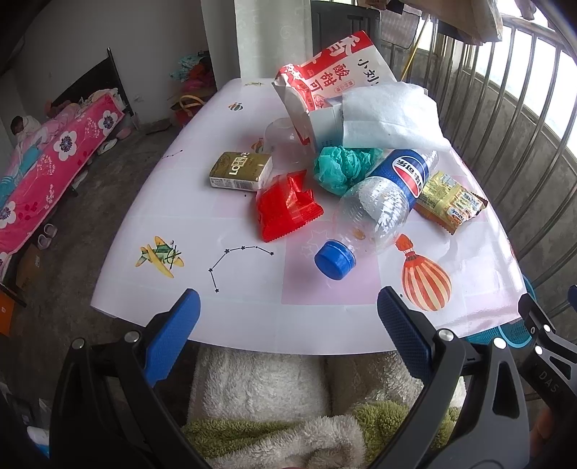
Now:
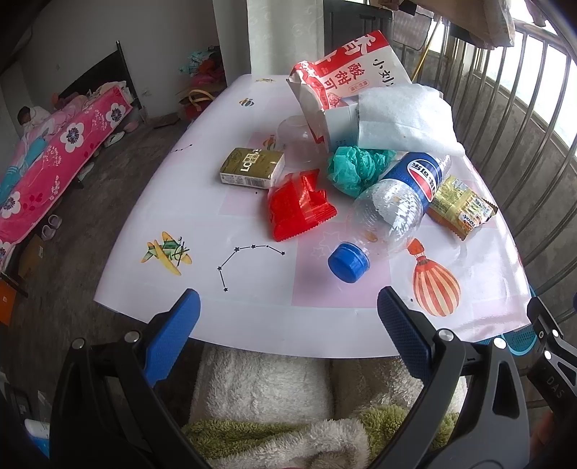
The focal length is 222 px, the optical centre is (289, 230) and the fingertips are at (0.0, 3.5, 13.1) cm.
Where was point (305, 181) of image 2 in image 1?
[291, 182]
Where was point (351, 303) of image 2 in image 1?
[340, 299]
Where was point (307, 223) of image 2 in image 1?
[294, 223]
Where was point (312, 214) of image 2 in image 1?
[299, 214]
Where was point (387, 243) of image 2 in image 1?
[374, 239]
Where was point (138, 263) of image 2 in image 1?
[132, 268]
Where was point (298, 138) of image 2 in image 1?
[286, 140]
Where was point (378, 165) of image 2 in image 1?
[363, 163]
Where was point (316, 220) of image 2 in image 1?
[303, 219]
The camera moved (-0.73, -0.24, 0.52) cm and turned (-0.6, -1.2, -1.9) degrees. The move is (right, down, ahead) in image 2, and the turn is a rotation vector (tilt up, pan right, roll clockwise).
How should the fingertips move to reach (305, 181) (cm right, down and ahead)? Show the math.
Same point in image 1: (291, 182)
Lens distortion: small
Without the rotation = (291, 182) rotated by (0.6, 1.2, 1.9) degrees = (297, 180)
Disparity in x = 297 - 305 = -8 px, too small to triangulate
Estimated depth ≈ 24.7 cm
Right of the camera = (x - centre x) · depth / focal length = (305 - 289) · 24.7 / 222 = 1.8 cm
Down from the camera = (y - centre y) · depth / focal length = (181 - 230) · 24.7 / 222 = -5.5 cm
Offset = (right, down, depth) - fingertips = (1.8, -5.5, 24.7) - (0.0, 3.5, 13.1) = (1.8, -9.0, 11.6) cm
Would the fingertips close on that exact spot? no
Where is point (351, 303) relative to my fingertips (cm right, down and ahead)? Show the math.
Same point in image 1: (340, 299)
Lens distortion: small
Without the rotation = (340, 299) rotated by (0.6, 1.2, 1.9) degrees = (342, 299)
Disparity in x = 342 - 351 = -9 px, too small to triangulate
Estimated depth ≈ 19.3 cm
Right of the camera ≈ 5.8 cm
Down from the camera ≈ 6.8 cm
Offset = (right, down, depth) - fingertips = (5.8, 6.8, 19.3) - (0.0, 3.5, 13.1) = (5.8, 3.3, 6.2) cm
Would the fingertips close on that exact spot? no
